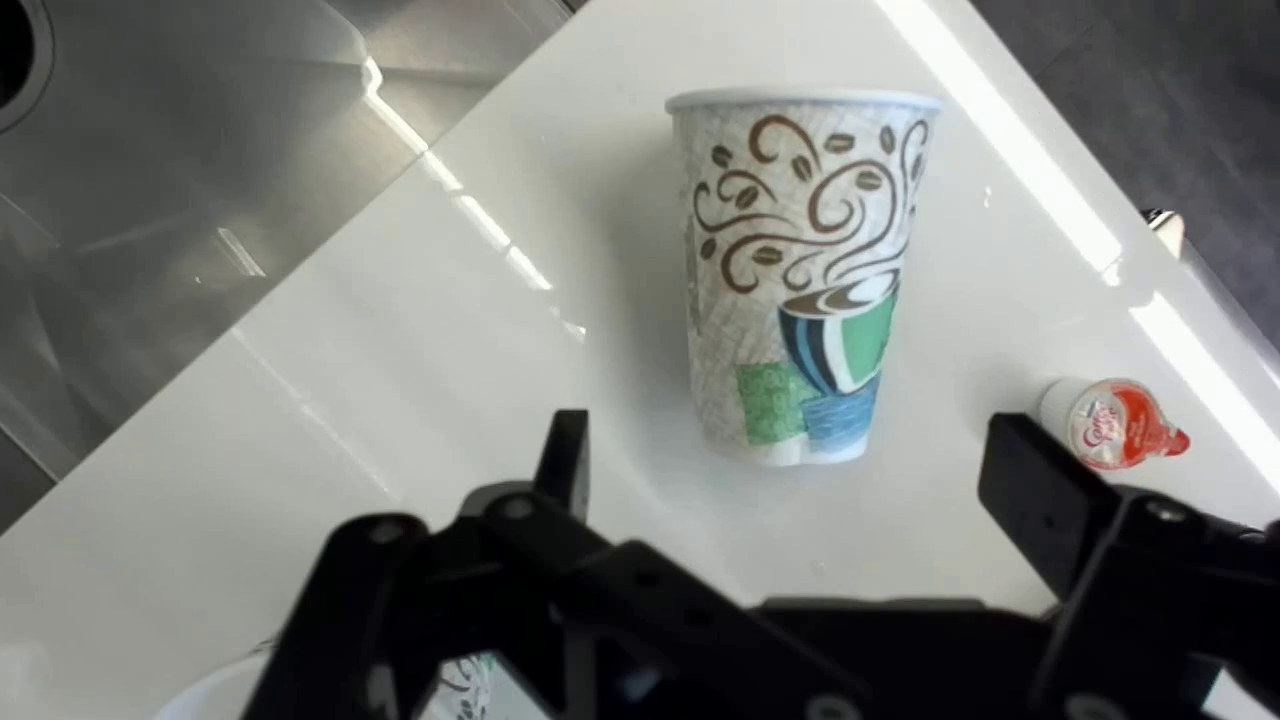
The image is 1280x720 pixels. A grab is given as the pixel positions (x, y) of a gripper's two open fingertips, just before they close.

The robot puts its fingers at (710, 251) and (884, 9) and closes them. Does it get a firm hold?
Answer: No

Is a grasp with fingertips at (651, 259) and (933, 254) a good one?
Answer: Yes

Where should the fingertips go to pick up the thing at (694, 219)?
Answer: [[649, 286], [923, 298]]

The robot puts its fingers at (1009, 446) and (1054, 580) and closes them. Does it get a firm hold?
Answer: No

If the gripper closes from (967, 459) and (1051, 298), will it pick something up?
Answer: No

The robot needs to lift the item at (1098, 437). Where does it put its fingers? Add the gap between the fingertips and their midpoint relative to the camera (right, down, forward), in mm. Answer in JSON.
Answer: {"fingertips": [[1037, 466], [1136, 376]], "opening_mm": 52, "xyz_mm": [173, 23, 287]}

